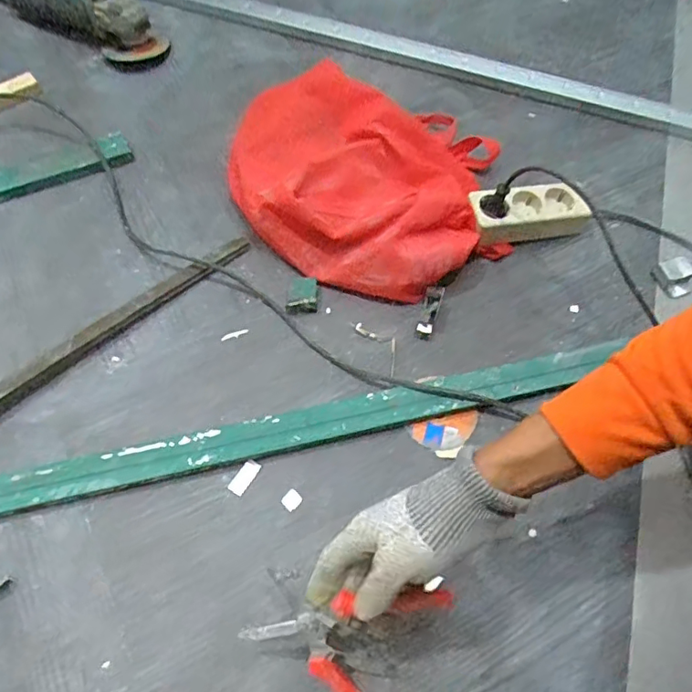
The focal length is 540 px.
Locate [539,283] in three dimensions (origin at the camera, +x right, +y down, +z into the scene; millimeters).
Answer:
(244, -79, 676)

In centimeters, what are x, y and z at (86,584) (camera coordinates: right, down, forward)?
(-24.7, 22.7, 51.2)

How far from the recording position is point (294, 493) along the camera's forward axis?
55.1cm

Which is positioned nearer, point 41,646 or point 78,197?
point 41,646

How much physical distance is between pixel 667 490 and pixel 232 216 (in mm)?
595

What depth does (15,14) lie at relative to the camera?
0.89 meters

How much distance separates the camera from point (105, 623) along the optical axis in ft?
1.64

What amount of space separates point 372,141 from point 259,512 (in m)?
0.44

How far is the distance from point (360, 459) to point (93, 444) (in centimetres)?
27.9

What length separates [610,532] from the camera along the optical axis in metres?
0.54

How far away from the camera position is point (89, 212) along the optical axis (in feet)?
2.32

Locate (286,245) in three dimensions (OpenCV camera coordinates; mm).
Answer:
(-72, -122, 654)

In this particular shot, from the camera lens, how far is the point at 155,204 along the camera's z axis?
724 millimetres

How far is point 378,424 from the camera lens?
22.47 inches

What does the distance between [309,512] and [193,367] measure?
21.3cm

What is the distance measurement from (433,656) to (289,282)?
428mm

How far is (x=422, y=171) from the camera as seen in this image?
26.15 inches

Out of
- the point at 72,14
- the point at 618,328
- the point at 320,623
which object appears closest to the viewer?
the point at 320,623

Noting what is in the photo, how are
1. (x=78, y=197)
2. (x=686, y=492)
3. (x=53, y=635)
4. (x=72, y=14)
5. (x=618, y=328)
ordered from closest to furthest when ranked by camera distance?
(x=53, y=635), (x=686, y=492), (x=618, y=328), (x=78, y=197), (x=72, y=14)

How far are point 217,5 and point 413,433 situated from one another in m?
0.73

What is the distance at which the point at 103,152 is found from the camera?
2.433 ft

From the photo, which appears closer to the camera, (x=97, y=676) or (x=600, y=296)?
(x=97, y=676)

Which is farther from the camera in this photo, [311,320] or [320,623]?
[311,320]
